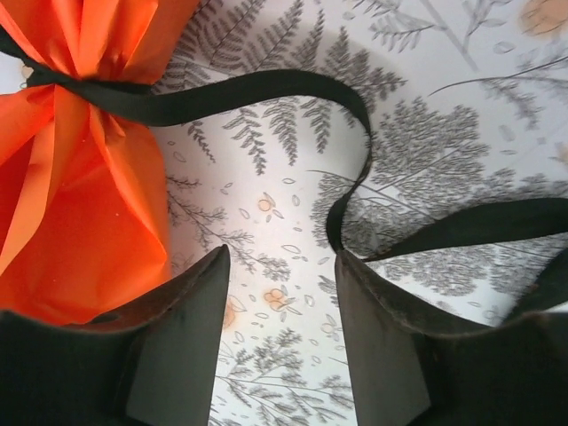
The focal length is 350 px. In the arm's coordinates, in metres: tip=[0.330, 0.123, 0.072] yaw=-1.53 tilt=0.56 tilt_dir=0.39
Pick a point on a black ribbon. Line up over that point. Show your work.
Black ribbon: pixel (493, 222)
Where the gripper would land: (305, 210)
Offset right in the picture ≈ 0.101 m
Offset up in the picture ≈ 0.001 m
Picture right, in the arm's axes = (cos(yaw), sin(yaw)) = (cos(-1.53), sin(-1.53)) = (0.041, -0.999)
Picture up, in the arm's axes = (-sin(yaw), cos(yaw)) = (0.999, 0.041)
Move = offset right × picture right + offset up × picture up = 0.101 × (0.041, -0.999) + 0.001 × (0.999, 0.041) = (0.005, -0.101) m
Target = tip + move = (0.330, 0.123) + (0.005, -0.101) = (0.335, 0.022) m
Distance to move = √(0.005² + (-0.101)²) = 0.101 m
Lined up already (within 0.02 m)? 0.101 ≥ 0.02, so no
